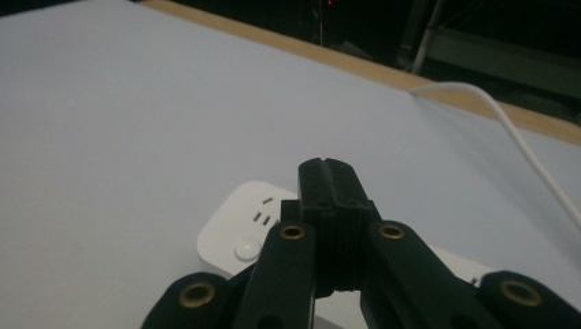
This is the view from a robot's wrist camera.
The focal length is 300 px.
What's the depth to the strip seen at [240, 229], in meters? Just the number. 0.178
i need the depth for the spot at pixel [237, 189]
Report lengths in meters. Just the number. 0.201
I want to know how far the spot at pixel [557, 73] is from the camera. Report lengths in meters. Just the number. 1.370
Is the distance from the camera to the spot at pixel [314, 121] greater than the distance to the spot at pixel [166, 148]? Yes.
